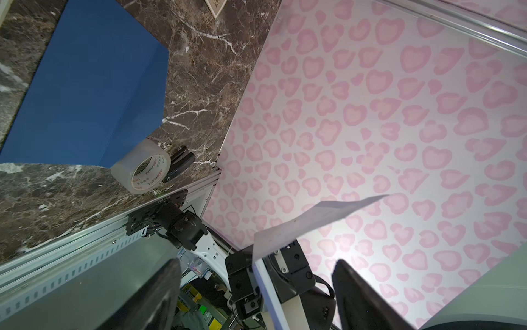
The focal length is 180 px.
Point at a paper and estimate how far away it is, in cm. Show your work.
Pixel: (90, 110)
Edges: (68, 164), (134, 18)
Size in pixels = √((134 − 68)² + (164 − 18)²) = 160 px
Actual size ≈ 21.7 cm
Depth = focal length × actual size / size in pixels = 180 × 21.7 / 160 = 24.4 cm
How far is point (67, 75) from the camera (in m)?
0.221
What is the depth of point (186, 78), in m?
0.382
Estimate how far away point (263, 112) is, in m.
0.719
